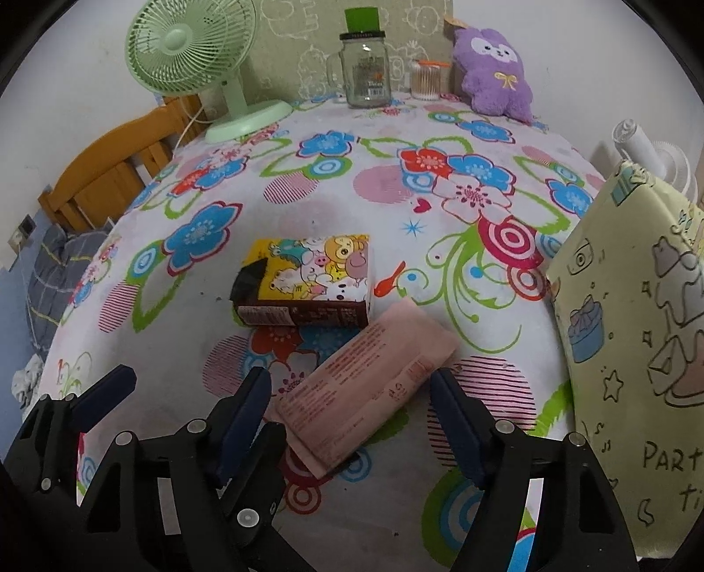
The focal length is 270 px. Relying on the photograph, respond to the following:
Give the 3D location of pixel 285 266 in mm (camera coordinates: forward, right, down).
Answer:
(140, -34, -19)

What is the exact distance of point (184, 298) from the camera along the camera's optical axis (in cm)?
17.2

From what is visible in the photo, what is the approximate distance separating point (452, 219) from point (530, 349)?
10.8cm

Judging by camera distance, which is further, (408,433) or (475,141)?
(475,141)

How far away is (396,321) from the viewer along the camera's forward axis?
0.131m

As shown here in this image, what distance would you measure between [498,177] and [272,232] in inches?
8.46

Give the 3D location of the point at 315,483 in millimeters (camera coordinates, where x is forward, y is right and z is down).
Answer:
(101, -16, 81)

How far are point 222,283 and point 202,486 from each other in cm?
14.9

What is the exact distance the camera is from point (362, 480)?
0.100 m

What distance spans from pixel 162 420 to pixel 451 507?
16.1 centimetres

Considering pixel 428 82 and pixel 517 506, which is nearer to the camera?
pixel 517 506

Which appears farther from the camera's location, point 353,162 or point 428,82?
point 428,82

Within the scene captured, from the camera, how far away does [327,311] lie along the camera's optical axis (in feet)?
0.425

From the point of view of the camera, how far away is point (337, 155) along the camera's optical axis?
260mm

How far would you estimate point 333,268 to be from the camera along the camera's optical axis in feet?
0.446

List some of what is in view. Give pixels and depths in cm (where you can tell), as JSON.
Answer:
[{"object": "cartoon pack", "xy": [308, 275], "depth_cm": 13.5}, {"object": "pink pack", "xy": [368, 379], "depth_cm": 11.7}, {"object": "counter", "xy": [308, 211], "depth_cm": 20.6}, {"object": "purple plush", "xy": [493, 71]}, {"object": "jar", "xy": [368, 71], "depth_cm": 30.4}, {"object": "yellow-green bag", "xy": [638, 330]}]

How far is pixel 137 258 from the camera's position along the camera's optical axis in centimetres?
21.4

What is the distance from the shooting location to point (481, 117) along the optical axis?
322 mm
